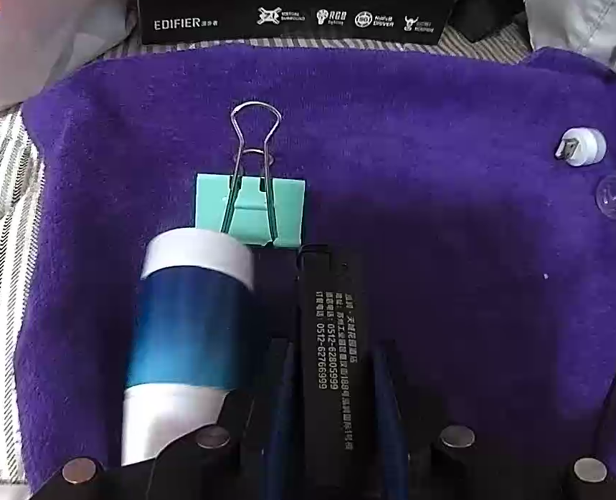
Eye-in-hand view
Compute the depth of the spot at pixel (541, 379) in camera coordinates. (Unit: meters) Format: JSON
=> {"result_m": 0.153}
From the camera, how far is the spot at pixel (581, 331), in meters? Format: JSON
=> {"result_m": 0.167}
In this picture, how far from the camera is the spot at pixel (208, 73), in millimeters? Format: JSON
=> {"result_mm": 184}
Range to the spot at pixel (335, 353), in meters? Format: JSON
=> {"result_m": 0.116}
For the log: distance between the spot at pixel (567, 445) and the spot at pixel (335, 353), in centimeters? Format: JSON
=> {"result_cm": 10.8}
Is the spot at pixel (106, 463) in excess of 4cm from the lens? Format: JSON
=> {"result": true}
